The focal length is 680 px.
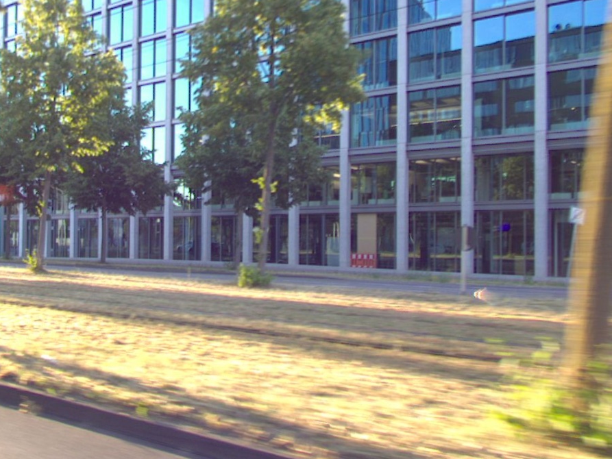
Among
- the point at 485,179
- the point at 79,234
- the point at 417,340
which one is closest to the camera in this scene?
the point at 417,340

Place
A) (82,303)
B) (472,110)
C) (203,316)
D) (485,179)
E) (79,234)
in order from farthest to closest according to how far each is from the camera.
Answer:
(79,234)
(485,179)
(472,110)
(82,303)
(203,316)

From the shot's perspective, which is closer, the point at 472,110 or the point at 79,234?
the point at 472,110

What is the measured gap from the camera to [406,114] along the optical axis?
42.3 meters

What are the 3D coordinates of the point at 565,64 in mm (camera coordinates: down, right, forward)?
(-8258, 12994, 38206)

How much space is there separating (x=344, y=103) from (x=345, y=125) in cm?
268

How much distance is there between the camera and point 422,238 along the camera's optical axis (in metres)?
45.4

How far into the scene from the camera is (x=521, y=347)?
9.43 m

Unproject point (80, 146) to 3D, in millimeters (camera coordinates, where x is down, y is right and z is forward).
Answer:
(-3036, -8401, 24537)

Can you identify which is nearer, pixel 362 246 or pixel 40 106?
pixel 40 106

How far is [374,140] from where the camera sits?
43581mm

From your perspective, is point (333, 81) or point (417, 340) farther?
point (333, 81)

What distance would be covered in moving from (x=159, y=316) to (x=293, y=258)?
34463 mm

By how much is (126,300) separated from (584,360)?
8.98m

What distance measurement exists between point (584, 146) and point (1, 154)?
35.6 metres

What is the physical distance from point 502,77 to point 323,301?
1095 inches

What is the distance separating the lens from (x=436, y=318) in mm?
12791

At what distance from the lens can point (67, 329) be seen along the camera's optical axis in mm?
9676

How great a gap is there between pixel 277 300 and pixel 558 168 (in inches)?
1179

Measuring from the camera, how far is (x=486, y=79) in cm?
4017

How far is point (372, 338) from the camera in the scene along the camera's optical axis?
31.6 ft

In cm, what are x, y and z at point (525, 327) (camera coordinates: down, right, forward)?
(150, 335, 1162)

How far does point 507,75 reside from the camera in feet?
130
